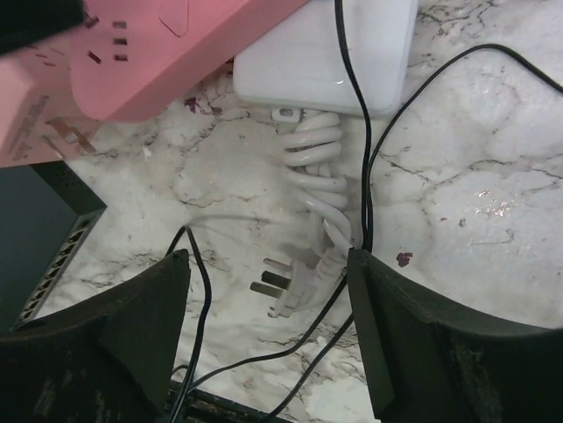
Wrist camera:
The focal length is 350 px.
distance from camera to pixel (139,399)? roughly 0.097 m
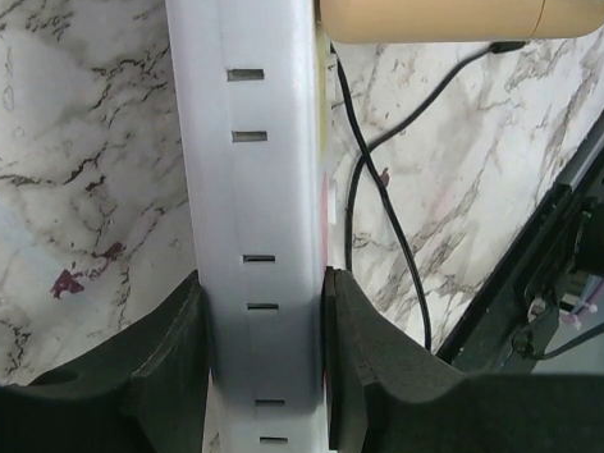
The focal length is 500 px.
distance from camera to pixel (582,177)? roughly 0.440 m
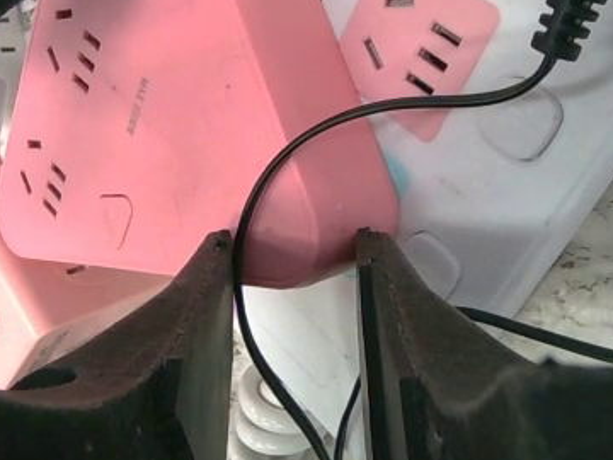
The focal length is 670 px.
distance from camera to pixel (555,329)? roughly 0.173 m
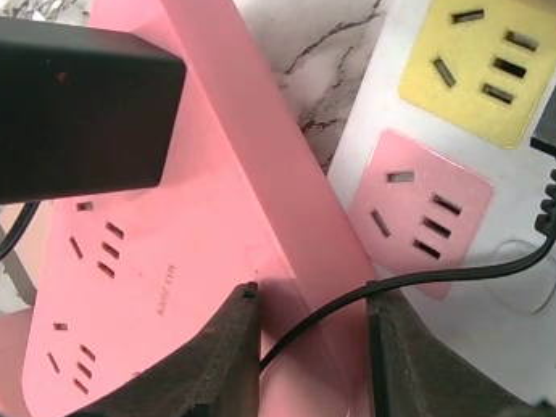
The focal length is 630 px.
distance from camera to pixel (381,290)? roughly 0.137 m
